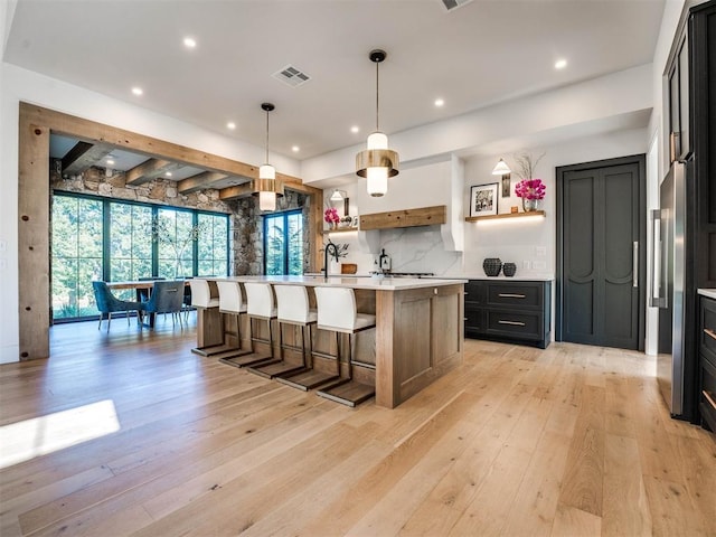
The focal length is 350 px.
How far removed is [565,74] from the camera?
3.86 meters

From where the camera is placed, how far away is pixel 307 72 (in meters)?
3.87

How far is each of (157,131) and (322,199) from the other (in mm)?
3198

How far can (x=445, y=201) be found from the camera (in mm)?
5199

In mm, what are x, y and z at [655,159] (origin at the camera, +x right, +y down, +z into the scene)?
(3248, -1193, 3875)

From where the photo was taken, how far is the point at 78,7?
2910mm

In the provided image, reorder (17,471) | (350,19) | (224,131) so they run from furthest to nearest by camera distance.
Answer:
(224,131)
(350,19)
(17,471)

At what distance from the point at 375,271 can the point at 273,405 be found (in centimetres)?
403

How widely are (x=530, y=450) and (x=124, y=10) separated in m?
4.39

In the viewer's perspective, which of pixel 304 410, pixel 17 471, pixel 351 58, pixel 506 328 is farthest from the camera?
pixel 506 328

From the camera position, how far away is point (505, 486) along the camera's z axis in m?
1.67

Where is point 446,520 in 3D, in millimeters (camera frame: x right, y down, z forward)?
(360, 1020, 1433)

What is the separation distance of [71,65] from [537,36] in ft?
15.4

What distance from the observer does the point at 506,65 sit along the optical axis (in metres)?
3.70

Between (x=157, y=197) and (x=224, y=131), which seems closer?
(x=224, y=131)

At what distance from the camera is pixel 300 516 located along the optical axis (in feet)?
4.78

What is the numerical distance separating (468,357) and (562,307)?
1.72 meters

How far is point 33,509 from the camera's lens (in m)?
1.50

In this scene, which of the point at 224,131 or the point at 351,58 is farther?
the point at 224,131

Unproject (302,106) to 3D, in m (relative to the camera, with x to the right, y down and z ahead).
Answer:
(-0.73, -2.14, 4.70)

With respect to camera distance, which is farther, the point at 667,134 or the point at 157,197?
the point at 157,197

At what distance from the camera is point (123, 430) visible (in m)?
2.22

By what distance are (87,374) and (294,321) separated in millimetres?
2057
